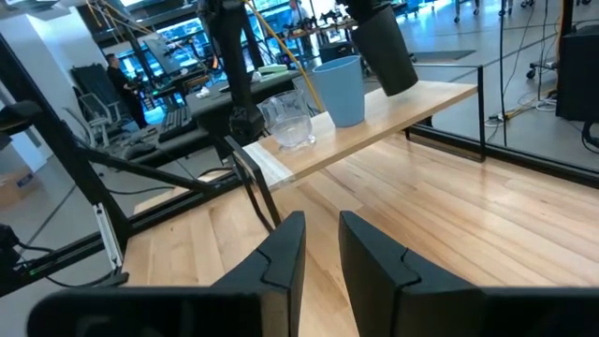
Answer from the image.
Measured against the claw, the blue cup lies right.
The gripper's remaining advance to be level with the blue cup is 40.6 cm.
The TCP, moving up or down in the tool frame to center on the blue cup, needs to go 0.6 cm up.
